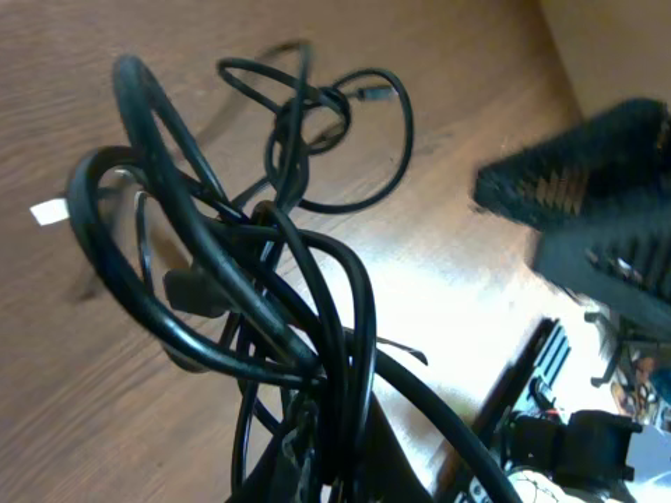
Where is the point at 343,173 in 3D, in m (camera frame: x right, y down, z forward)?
(0.008, -0.080, 0.470)

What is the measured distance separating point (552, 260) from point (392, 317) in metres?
0.373

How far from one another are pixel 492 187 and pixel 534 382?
0.504 meters

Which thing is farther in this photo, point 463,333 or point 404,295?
point 463,333

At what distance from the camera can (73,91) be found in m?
0.329

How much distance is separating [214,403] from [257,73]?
294mm

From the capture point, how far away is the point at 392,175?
0.513m

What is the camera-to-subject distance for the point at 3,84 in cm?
30.5

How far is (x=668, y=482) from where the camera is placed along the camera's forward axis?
39.8cm

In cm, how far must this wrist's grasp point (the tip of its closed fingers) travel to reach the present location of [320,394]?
0.6

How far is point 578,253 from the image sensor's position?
124 millimetres

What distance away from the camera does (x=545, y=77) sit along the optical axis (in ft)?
2.448

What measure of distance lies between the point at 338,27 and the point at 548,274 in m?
0.440

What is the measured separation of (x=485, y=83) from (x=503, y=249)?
23.9cm

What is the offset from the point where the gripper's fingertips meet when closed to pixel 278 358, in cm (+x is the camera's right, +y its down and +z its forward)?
(-1.4, -0.9, 1.0)

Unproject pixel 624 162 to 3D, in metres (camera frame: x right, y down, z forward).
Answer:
(0.115, -0.035, 0.176)

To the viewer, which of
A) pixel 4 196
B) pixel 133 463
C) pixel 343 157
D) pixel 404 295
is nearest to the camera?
pixel 4 196

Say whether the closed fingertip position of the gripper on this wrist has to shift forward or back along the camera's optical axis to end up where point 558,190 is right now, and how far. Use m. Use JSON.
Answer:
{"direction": "forward", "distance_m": 0.083}

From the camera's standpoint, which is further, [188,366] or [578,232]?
[188,366]

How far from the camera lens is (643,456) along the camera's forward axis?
0.421 m

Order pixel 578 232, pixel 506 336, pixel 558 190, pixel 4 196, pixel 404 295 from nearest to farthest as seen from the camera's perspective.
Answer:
pixel 578 232
pixel 558 190
pixel 4 196
pixel 404 295
pixel 506 336

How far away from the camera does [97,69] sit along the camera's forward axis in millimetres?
340

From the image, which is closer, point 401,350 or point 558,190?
point 558,190

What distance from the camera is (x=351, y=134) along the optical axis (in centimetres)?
48.2

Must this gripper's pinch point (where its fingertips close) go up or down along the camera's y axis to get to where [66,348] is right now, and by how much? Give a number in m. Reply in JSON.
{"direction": "down", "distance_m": 0.033}

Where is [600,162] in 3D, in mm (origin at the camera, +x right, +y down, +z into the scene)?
(105, -35, 176)

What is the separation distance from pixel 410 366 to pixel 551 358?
0.274m
